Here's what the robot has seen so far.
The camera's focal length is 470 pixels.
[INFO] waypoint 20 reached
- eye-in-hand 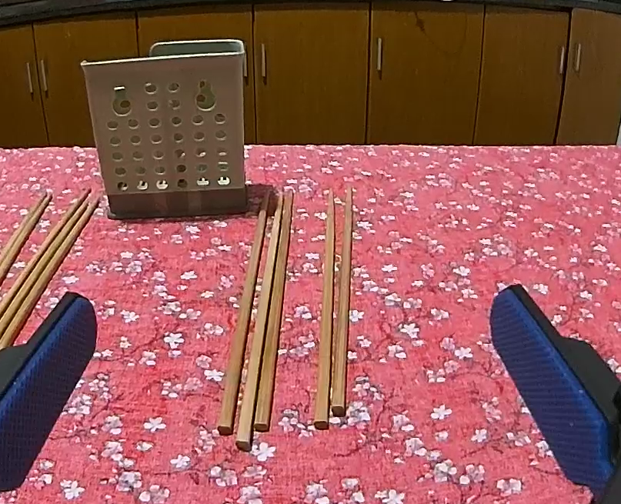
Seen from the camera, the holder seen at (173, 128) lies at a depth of 0.372 meters.
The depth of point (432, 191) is 0.467 meters.
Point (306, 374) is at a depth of 0.271 meters.
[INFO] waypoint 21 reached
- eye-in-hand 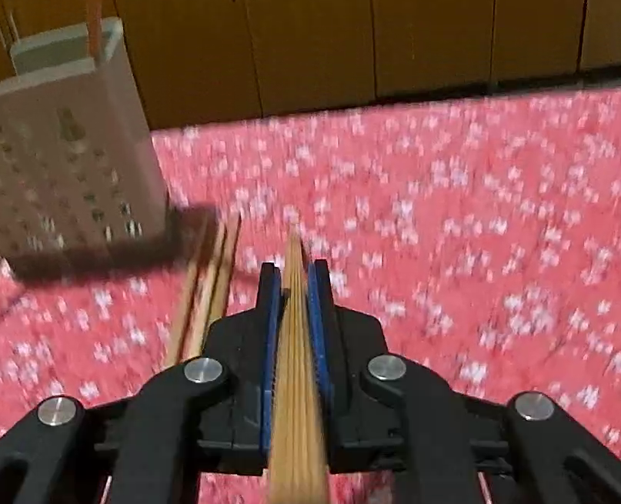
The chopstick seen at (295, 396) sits 0.082 meters from the camera.
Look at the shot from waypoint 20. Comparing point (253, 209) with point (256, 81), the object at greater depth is point (256, 81).
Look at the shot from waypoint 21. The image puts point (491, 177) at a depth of 0.334 meters.
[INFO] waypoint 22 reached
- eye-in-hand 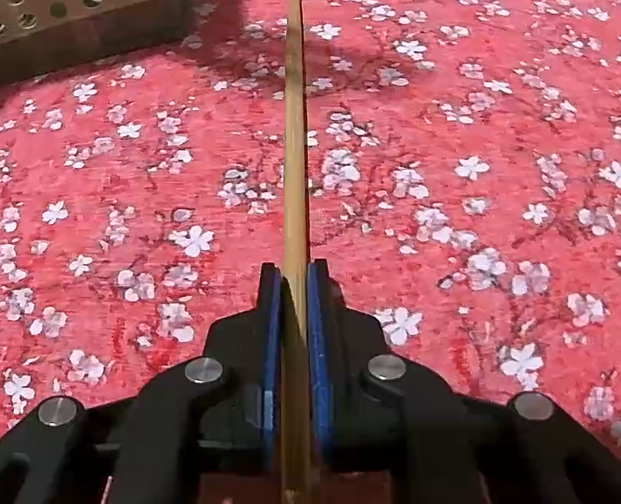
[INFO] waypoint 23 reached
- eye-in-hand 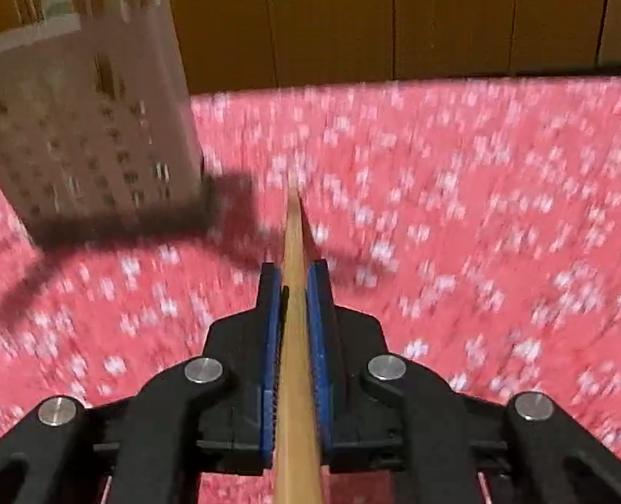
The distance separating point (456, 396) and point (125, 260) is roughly 0.241 meters.
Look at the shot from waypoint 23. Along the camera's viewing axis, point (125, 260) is 0.276 meters out.
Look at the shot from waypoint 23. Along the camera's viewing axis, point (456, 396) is 0.078 meters out.
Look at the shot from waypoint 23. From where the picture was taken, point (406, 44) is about 1.372 meters away.
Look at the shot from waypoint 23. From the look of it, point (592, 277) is 0.238 meters from the camera.
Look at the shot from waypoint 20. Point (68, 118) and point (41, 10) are 0.397 meters apart.
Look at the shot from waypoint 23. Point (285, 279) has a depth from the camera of 0.127 meters.
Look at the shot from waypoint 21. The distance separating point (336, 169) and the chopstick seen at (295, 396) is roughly 0.289 meters.
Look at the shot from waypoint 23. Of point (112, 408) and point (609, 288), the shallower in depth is point (112, 408).
